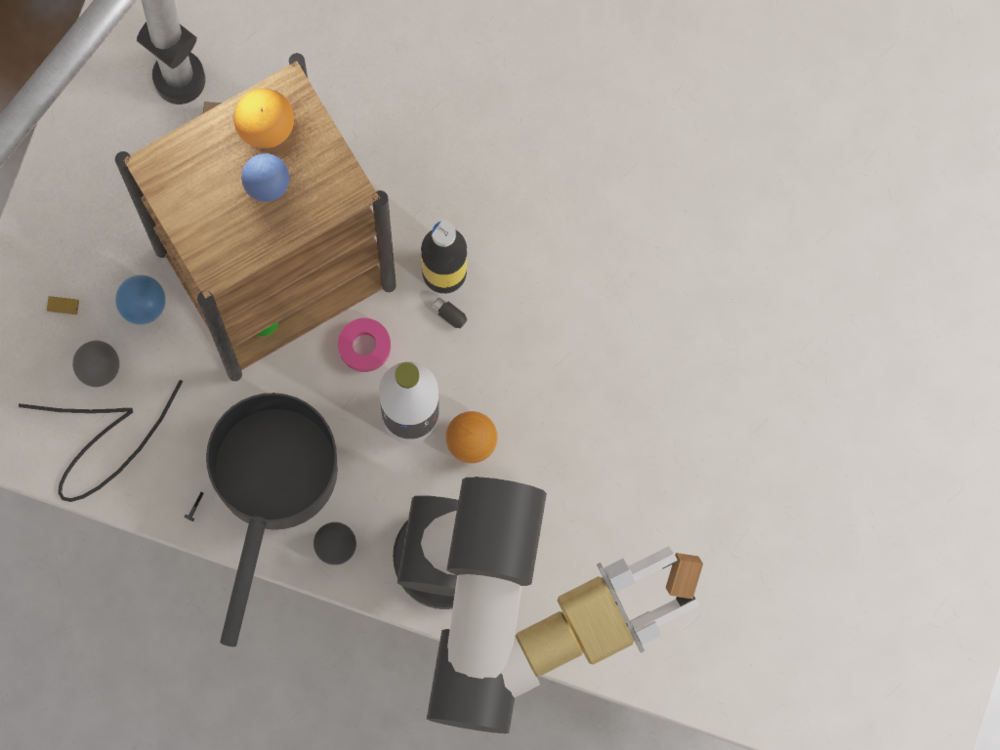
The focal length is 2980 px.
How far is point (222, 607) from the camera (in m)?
4.871
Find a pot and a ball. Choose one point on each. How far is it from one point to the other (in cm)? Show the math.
Pot: pixel (269, 477), depth ≈ 395.8 cm
Ball: pixel (96, 363), depth ≈ 392.5 cm
Offset in the image plane ≈ 27.1 cm
Depth offset = 395.8 - 392.5 = 3.3 cm
Distance = √(offset in the image plane² + depth offset²) = √(27.1² + 3.3²) = 27.3 cm
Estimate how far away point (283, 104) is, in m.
3.502
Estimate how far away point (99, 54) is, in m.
4.067
